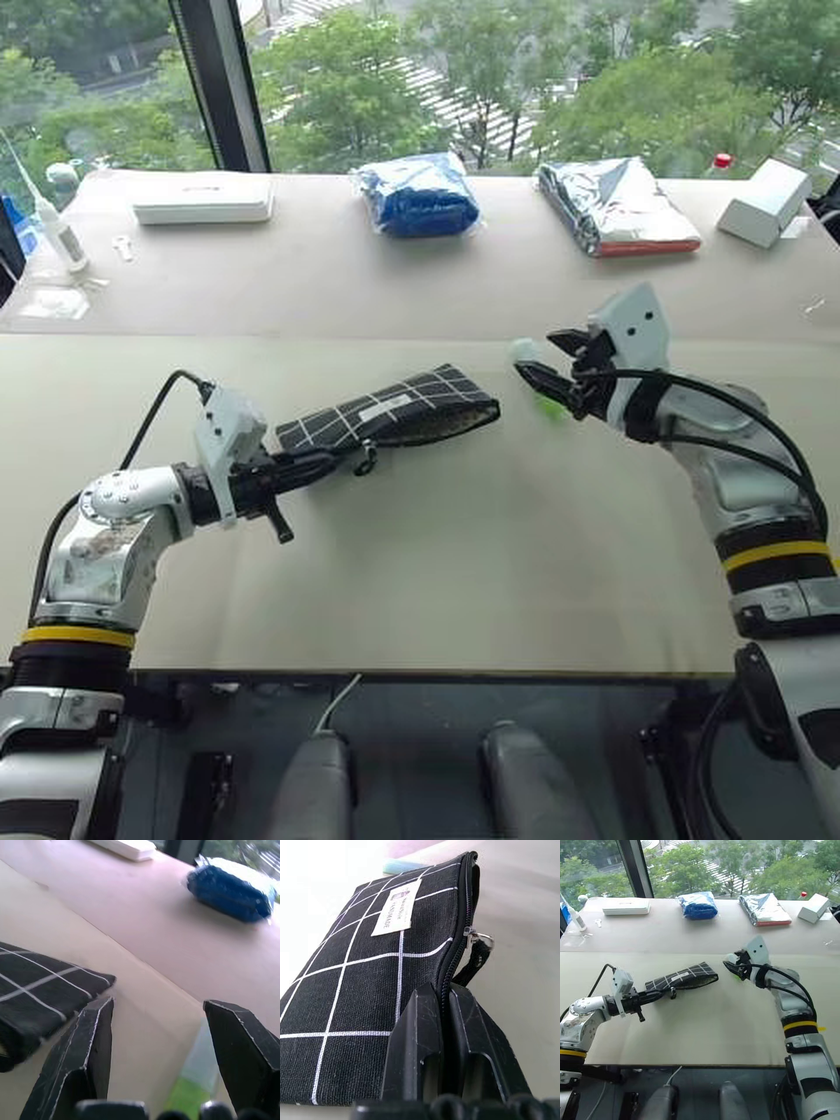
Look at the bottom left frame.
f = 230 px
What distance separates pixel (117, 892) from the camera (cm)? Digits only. 34.7
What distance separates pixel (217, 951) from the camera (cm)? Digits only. 28.1
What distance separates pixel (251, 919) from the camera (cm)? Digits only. 34.3
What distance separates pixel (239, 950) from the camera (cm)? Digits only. 29.5
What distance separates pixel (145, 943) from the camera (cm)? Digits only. 26.2
